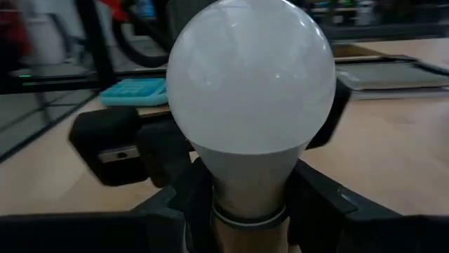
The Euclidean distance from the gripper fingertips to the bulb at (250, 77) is 6.0 centimeters.
